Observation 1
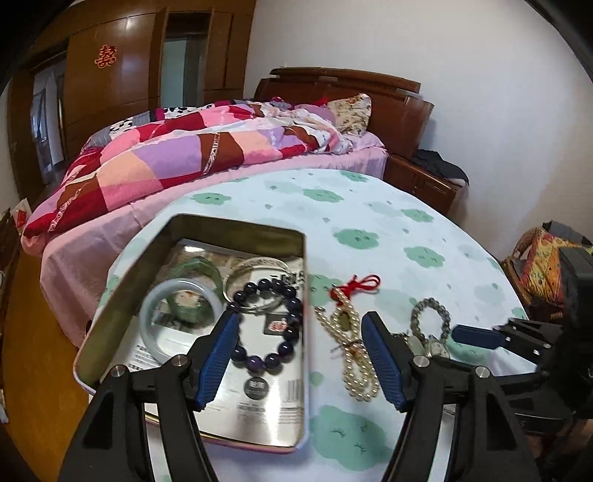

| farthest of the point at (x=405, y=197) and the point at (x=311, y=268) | The point at (x=405, y=197) |
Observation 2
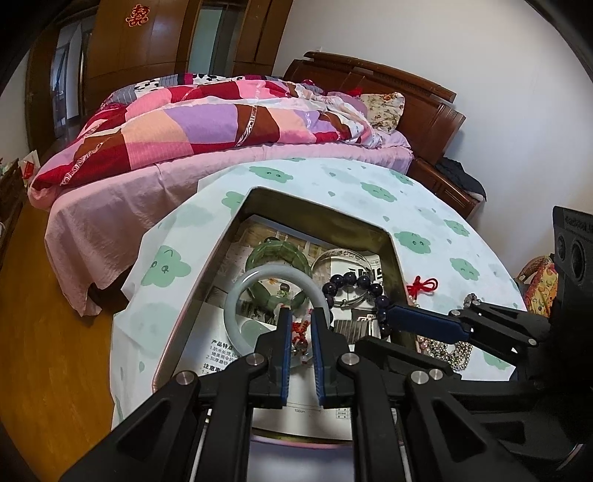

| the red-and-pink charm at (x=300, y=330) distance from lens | 0.14 metres |
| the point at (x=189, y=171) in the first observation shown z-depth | 0.69 metres |
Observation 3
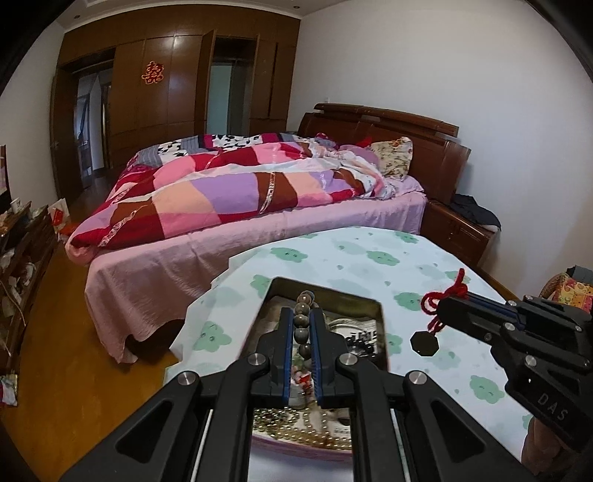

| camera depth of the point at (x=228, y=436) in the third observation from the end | 0.11 metres |
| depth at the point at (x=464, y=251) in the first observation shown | 0.32 metres |
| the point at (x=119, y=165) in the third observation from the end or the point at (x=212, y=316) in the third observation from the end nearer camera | The point at (x=212, y=316) in the third observation from the end |
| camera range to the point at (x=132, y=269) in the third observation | 0.58 metres |
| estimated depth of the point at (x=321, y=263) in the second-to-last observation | 0.23 metres |
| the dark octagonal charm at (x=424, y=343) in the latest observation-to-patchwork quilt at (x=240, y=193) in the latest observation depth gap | 0.68 metres |
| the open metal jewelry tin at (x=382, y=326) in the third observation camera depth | 0.25 metres |
